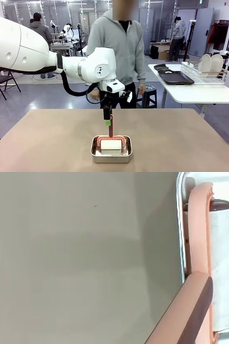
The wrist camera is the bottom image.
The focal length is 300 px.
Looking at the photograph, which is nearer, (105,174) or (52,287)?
(105,174)

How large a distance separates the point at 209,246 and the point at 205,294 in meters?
0.036

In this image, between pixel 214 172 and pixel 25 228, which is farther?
pixel 25 228

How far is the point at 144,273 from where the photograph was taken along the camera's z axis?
0.266 m

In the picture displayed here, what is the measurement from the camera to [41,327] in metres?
0.290

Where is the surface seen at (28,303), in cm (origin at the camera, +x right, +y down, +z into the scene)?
(-8.6, 4.4, 28.4)

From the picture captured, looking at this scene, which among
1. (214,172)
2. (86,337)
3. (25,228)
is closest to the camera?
(214,172)

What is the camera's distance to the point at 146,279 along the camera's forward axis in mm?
268

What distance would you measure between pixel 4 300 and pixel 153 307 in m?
0.149

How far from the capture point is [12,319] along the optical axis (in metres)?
0.291

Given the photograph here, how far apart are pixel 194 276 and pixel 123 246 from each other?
0.088 meters

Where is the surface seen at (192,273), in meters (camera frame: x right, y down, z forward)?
(0.052, 0.010, 0.192)

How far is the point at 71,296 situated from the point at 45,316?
3.6 centimetres

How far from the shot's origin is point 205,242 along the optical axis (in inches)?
7.54

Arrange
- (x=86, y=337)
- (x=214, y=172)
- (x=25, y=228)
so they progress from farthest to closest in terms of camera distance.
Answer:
1. (x=86, y=337)
2. (x=25, y=228)
3. (x=214, y=172)

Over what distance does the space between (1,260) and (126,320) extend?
0.134 metres

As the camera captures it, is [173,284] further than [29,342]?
No

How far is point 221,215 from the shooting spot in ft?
0.652

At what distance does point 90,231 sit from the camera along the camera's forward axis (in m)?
0.259

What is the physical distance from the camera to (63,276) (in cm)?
27.3

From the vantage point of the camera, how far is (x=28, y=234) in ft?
0.865

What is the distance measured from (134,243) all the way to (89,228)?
4.2 cm

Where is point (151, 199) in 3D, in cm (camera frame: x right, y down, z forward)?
(3.0, -5.0, 24.7)
